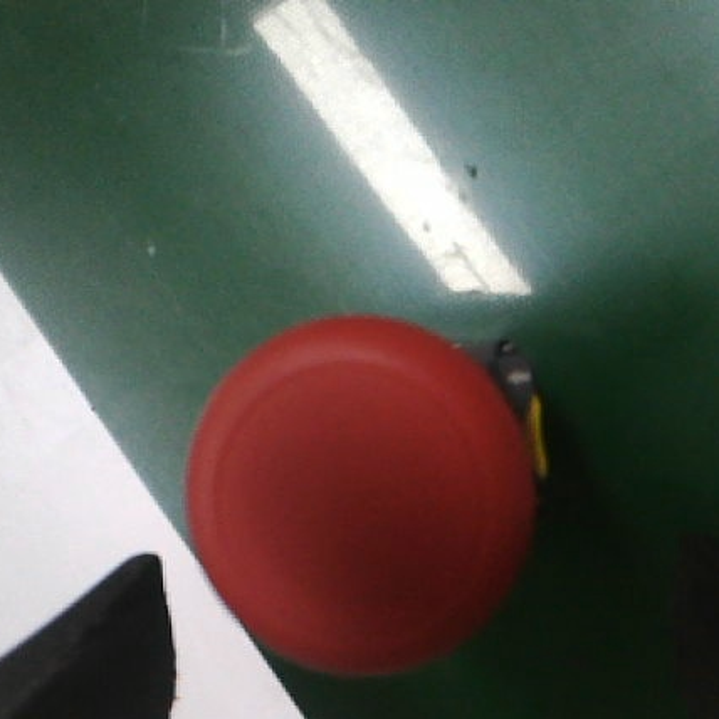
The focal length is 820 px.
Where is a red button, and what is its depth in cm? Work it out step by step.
Position in the image: (360, 482)
Edges: (265, 345), (456, 644)
Size in pixels = sqrt((456 - 265)^2 + (644 - 345)^2) = 355 px
Actual size ≈ 4.1 cm
Distance = focal length * actual size / size in pixels = 820 * 4.1 / 355 = 9.5 cm
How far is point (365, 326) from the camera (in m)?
0.097
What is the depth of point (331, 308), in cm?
16.1
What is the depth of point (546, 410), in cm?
15.6
